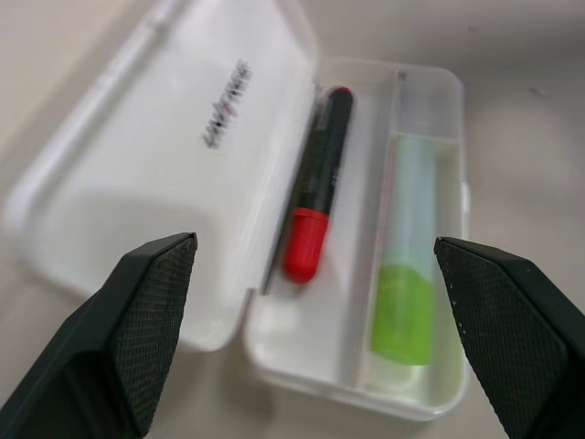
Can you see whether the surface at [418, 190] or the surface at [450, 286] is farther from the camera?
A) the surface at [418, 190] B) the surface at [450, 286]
A
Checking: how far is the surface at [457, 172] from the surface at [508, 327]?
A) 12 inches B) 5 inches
B
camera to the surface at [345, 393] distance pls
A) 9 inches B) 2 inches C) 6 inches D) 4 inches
C
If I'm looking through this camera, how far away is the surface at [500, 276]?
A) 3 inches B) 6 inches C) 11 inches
A
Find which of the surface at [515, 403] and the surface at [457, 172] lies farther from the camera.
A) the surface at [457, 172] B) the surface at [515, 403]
A
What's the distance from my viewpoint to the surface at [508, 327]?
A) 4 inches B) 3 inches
B
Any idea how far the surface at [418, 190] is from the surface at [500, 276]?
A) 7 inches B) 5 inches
B
